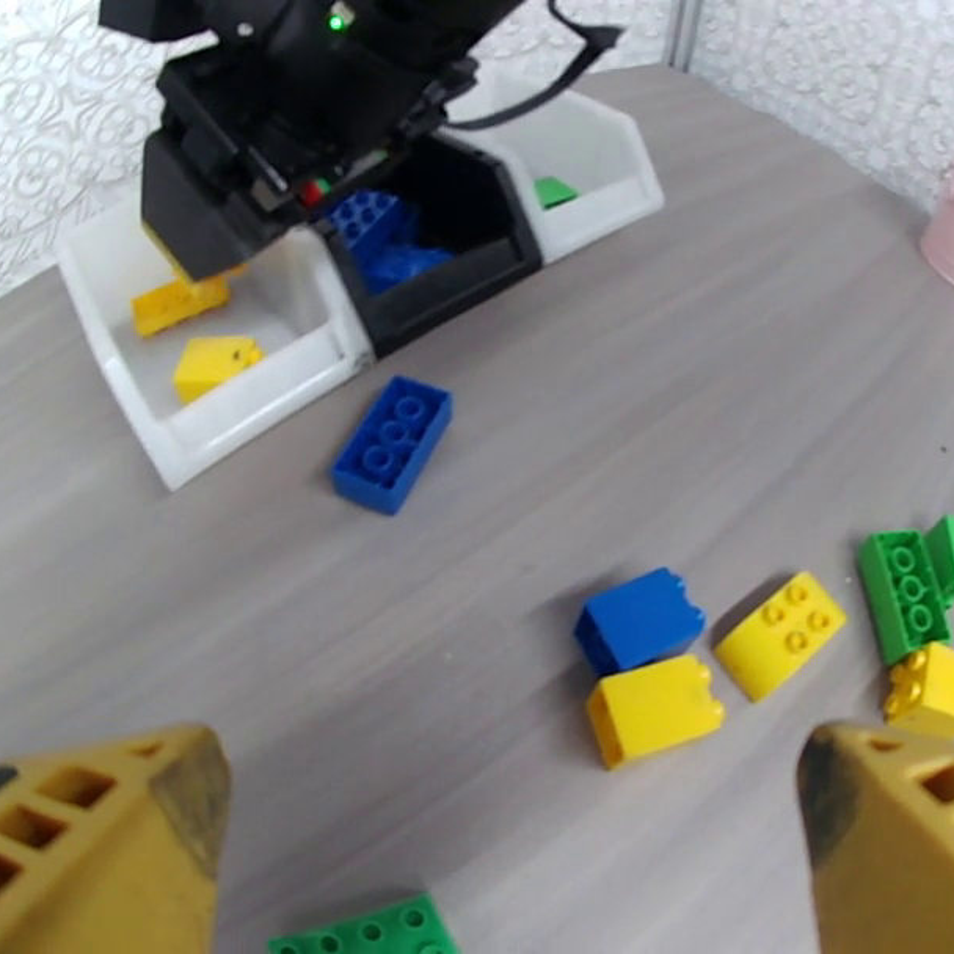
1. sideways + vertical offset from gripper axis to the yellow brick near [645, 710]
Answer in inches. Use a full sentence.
To center the yellow brick near [645, 710] on the tool axis, the gripper moves 2.1 inches right and 3.8 inches down.
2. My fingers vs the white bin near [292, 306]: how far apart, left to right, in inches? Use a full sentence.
The side-to-side move that centers the gripper on the white bin near [292, 306] is 4.5 inches left.
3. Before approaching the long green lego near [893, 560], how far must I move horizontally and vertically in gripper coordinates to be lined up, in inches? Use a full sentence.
Aligning the claw with the long green lego near [893, 560] in the end effector's frame takes 7.5 inches right and 3.3 inches down.
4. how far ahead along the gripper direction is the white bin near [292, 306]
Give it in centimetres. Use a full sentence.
For the fingertips to be even with the white bin near [292, 306], the arm must advance 28.9 centimetres.
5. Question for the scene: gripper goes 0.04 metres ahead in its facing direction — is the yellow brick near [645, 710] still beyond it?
Yes.
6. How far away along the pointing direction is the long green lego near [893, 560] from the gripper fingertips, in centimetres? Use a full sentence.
The axial distance from the jaws to the long green lego near [893, 560] is 16.0 centimetres.
